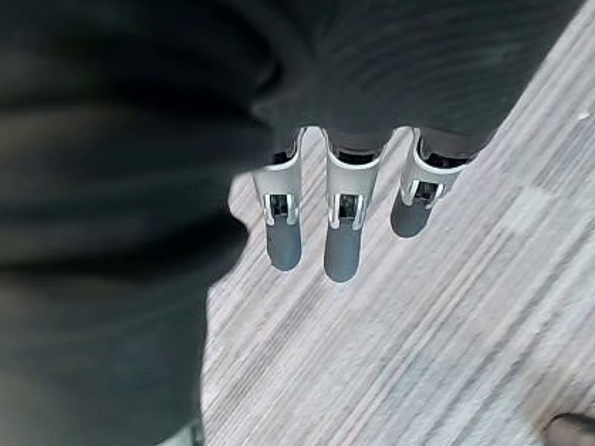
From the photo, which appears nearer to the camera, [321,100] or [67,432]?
[67,432]

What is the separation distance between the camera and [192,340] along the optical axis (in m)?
0.060

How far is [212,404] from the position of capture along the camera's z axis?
63.2 cm

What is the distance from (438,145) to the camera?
0.115 m

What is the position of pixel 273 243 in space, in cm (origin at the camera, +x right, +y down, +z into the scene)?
(-0.9, 0.8, 16.3)

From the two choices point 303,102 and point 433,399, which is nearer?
point 303,102

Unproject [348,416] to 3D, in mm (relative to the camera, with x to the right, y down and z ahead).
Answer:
(69, 261, 548)

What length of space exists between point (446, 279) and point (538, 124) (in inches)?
9.69

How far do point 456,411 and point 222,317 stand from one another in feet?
1.231

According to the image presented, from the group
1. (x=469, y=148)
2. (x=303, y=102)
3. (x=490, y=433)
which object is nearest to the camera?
(x=303, y=102)

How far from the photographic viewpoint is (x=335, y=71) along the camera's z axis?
6.5 centimetres

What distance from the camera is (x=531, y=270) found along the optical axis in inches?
20.96

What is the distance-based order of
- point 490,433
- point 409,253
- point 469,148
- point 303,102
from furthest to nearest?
point 409,253 > point 490,433 > point 469,148 > point 303,102

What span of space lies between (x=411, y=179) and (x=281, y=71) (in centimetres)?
9.2

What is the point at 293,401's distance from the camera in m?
0.584

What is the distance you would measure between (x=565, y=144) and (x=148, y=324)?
652 mm

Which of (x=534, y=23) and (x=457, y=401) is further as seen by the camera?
(x=457, y=401)

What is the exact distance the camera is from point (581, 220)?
532 millimetres

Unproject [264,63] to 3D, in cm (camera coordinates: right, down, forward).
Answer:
(-0.4, -1.9, 5.6)

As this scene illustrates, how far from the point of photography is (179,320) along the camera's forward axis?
0.056 meters

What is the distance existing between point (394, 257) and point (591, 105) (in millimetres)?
323

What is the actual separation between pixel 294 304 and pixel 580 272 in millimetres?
378

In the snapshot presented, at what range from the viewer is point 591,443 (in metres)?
0.424
